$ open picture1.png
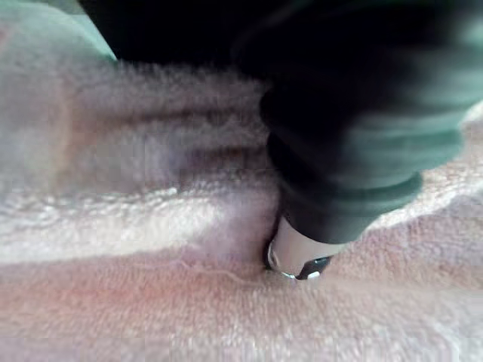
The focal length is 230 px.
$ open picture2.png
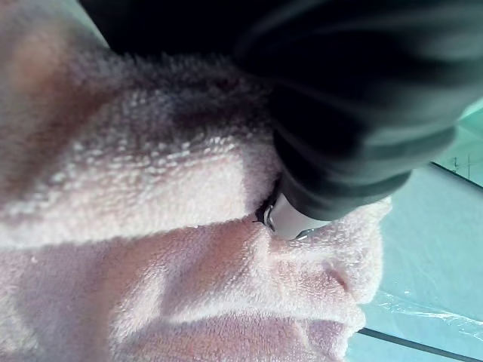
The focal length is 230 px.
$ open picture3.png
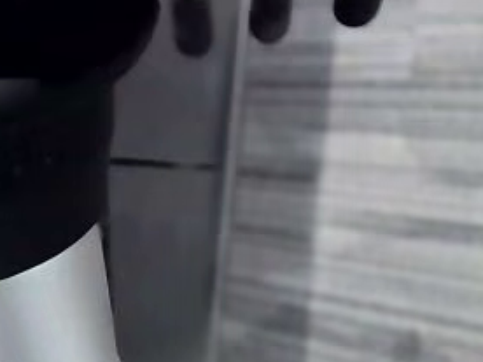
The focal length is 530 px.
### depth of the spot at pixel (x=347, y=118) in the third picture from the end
60 millimeters

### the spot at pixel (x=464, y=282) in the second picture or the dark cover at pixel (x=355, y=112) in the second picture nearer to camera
the dark cover at pixel (x=355, y=112) in the second picture

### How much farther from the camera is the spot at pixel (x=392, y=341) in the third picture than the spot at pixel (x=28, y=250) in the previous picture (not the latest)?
504 millimeters

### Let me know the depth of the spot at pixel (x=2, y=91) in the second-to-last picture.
84 millimeters

